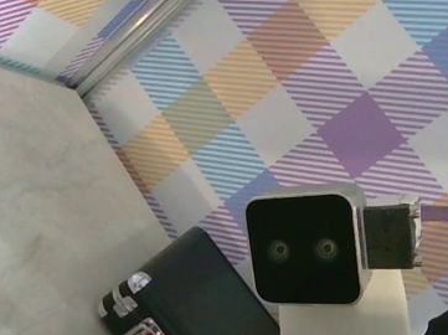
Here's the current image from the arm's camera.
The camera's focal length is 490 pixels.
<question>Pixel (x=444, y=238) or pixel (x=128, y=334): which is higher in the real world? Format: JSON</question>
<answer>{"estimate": "pixel (x=444, y=238)"}</answer>
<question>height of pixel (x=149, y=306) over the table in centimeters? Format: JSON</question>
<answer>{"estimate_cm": 5.7}</answer>
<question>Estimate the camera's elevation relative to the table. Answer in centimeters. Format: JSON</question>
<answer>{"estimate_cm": 29.9}</answer>
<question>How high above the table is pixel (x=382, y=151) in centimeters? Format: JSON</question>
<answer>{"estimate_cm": 30.6}</answer>
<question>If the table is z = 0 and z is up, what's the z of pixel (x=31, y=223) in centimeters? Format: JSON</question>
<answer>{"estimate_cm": 0.0}</answer>
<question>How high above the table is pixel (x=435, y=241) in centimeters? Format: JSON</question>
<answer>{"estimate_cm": 28.9}</answer>
